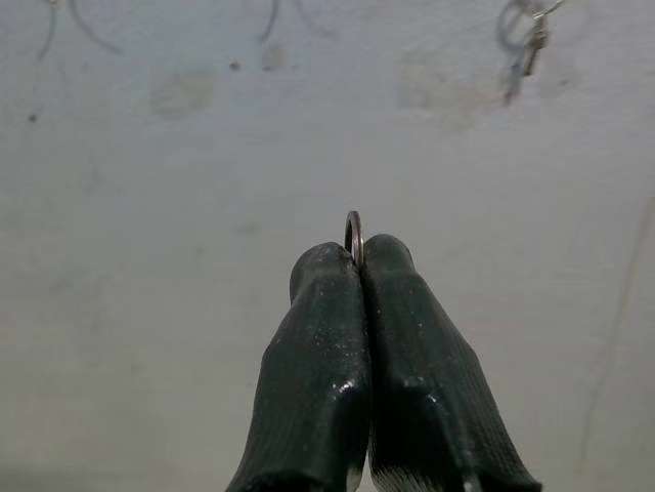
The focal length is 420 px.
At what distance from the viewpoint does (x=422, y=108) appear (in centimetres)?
43.6

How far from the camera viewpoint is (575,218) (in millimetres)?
481

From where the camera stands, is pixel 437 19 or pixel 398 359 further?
pixel 437 19

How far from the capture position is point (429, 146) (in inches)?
17.84

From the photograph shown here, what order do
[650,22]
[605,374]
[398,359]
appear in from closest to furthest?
[398,359]
[650,22]
[605,374]

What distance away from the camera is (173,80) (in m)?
0.441

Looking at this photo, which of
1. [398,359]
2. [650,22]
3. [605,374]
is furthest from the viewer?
[605,374]

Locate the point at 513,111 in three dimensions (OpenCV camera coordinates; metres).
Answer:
(0.197, -0.133, 0.429)

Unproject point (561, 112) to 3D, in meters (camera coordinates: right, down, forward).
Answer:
(0.247, -0.131, 0.427)

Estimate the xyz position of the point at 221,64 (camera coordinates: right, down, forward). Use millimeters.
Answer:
(-107, -182, 430)

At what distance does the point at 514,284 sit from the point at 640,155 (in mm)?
196

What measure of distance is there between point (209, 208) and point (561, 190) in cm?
41.3

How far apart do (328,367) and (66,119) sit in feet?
1.733

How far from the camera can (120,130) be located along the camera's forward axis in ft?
1.543

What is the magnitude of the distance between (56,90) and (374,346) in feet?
1.718

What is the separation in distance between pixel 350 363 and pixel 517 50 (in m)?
0.439

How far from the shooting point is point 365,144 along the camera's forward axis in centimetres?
45.7

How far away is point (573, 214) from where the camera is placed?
47.9cm

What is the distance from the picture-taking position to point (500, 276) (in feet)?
1.706

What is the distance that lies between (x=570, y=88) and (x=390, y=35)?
19.0cm

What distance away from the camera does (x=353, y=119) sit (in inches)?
17.55

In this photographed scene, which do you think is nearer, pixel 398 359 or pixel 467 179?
pixel 398 359
